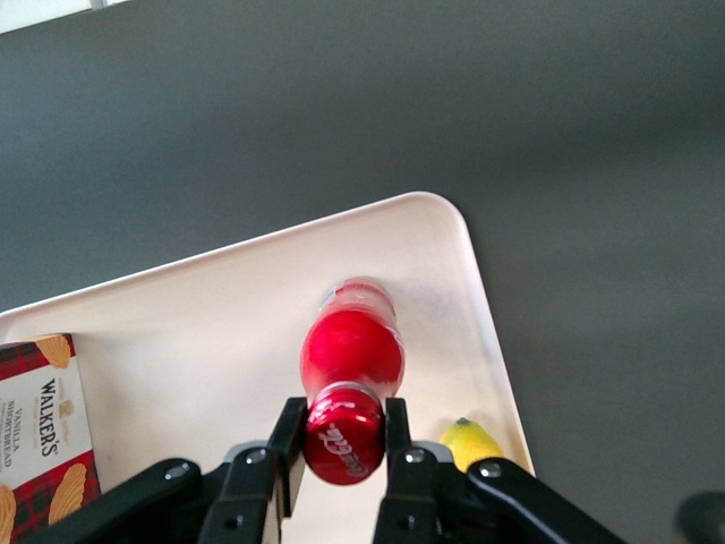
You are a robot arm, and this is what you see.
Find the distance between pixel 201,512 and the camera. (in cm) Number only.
8.1
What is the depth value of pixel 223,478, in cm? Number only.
10.5
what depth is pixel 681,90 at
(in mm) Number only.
306
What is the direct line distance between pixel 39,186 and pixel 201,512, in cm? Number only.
34.3
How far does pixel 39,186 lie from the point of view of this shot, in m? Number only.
0.324
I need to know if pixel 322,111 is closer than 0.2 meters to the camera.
nope
